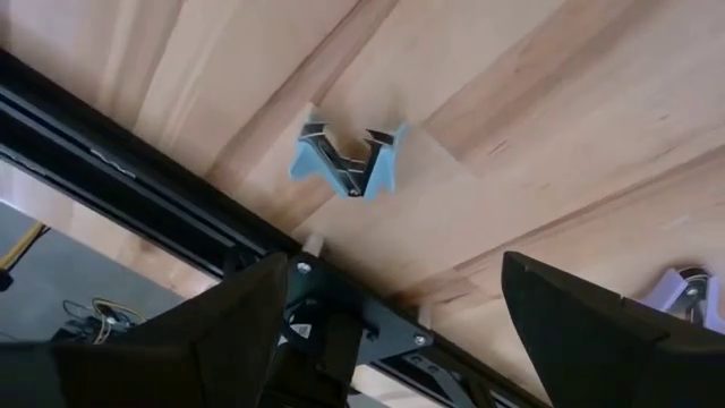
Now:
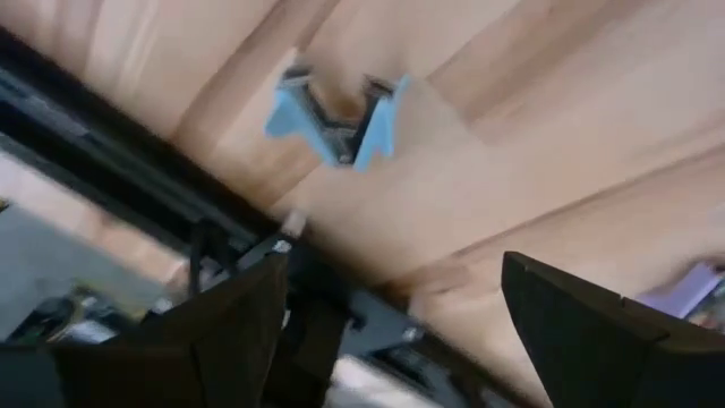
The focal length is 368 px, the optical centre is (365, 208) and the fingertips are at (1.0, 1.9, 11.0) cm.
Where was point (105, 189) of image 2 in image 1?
[148, 222]
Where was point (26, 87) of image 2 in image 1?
[89, 143]
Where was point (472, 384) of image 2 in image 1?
[480, 388]
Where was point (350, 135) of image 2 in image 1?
[358, 174]
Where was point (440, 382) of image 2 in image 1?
[449, 387]
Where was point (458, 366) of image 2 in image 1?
[466, 371]
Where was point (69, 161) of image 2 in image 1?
[118, 200]
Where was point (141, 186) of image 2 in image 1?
[179, 217]
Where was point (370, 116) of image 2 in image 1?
[375, 159]
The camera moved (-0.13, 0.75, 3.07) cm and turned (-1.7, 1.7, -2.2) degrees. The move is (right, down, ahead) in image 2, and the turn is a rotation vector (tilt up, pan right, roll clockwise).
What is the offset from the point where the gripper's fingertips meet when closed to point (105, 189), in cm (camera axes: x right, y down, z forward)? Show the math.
In image 1: (148, 222)
Lens distortion: small
Corrected for the turn = (148, 222) rotated by (1.7, -1.7, 2.2) degrees = (133, 203)
Shift in x = 133 - 105 = 28 px
Pixels from centre = 133 - 365 = -232 px
Depth = (focal length × move right - pixels from centre × move ahead) / shift = (368 × (-0.13) - (-232) × 3.07) / 28 = (-47.84 - (-712.24)) / 28 = 664.4 / 28 = 23.7 cm
Right of the camera ≈ -16.9 cm
Down from the camera ≈ -1.2 cm
From the fingertips = (right, down, depth) - fingertips = (-16.9, -1.2, 23.7) - (1.0, 1.9, 11.0) = (-17.9, -3.1, 12.7) cm
Would the fingertips close on that exact spot? no
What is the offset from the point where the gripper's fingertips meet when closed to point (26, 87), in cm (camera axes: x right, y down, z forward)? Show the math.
In image 1: (89, 143)
Lens distortion: small
Corrected for the turn = (89, 143) rotated by (1.7, -1.7, 2.2) degrees = (73, 119)
Shift in x = 73 - 26 = 47 px
Pixels from centre = 73 - 365 = -292 px
Depth = (focal length × move right - pixels from centre × move ahead) / shift = (368 × (-0.13) - (-292) × 3.07) / 47 = (-47.84 - (-896.44)) / 47 = 848.6 / 47 = 18.1 cm
Right of the camera ≈ -16.9 cm
Down from the camera ≈ -6.0 cm
From the fingertips = (right, down, depth) - fingertips = (-16.9, -6.0, 18.1) - (1.0, 1.9, 11.0) = (-17.9, -7.9, 7.1) cm
Would the fingertips close on that exact spot? no
